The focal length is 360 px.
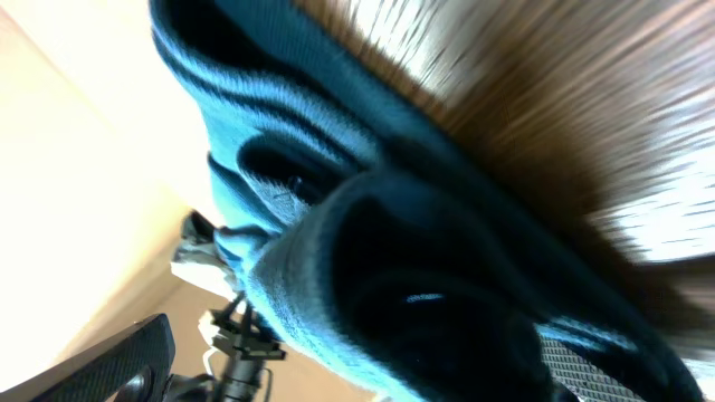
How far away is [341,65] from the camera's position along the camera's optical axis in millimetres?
68

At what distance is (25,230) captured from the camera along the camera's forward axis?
23.19 inches

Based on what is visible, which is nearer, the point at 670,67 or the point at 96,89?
the point at 670,67

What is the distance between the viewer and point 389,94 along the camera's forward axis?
68mm

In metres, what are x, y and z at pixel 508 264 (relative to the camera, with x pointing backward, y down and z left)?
(-0.069, 0.012, -0.030)

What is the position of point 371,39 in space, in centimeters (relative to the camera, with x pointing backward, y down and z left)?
(-6.2, -2.8, -0.3)

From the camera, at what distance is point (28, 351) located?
839mm

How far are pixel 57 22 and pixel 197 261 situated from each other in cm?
58.6

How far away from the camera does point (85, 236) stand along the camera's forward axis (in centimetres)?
73.6

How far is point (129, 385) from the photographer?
0.08 m

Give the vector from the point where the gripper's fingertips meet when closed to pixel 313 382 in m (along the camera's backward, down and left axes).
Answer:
(-0.920, 0.478, 0.114)

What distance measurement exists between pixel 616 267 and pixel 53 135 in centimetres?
67.0

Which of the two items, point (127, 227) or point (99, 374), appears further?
point (127, 227)

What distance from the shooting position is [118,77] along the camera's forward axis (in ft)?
0.87

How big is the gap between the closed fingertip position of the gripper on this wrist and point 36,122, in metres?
0.59

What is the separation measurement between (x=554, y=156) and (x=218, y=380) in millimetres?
578

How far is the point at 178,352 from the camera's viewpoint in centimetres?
105.3

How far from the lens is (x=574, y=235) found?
0.07 metres

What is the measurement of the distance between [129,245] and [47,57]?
0.59 metres

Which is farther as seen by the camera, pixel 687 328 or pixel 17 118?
pixel 17 118

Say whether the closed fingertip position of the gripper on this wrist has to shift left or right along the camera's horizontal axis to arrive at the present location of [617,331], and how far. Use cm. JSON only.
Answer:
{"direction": "right", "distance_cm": 4.8}

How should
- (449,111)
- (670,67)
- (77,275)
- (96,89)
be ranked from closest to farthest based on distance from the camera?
(670,67) < (449,111) < (96,89) < (77,275)

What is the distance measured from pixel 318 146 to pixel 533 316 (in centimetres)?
5.5

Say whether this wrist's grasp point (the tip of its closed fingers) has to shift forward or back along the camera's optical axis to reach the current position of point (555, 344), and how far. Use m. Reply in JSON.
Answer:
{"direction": "back", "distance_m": 0.017}

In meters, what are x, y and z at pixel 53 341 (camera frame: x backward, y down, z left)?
(-0.902, 0.355, 0.757)

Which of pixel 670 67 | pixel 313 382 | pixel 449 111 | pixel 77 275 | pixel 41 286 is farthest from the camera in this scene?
pixel 313 382
